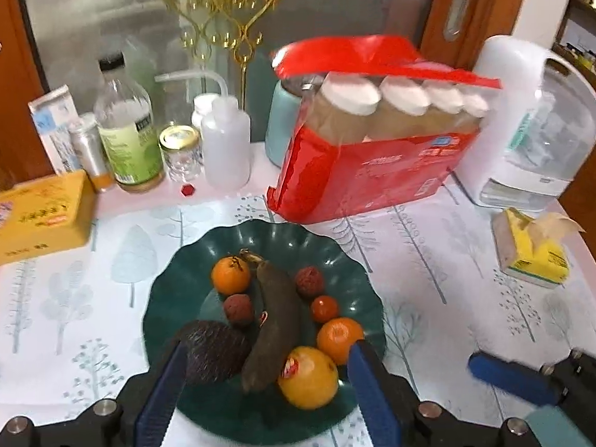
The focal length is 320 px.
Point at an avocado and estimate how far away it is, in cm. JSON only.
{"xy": [214, 352], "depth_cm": 24.8}
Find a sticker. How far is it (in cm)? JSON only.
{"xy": [291, 367], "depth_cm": 25.1}
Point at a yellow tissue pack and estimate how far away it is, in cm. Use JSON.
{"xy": [530, 251], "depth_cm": 33.5}
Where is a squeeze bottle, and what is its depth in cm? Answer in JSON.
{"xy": [225, 142], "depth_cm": 35.8}
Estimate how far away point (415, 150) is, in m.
0.310
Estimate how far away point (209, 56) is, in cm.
38.9
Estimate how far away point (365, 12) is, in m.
0.354
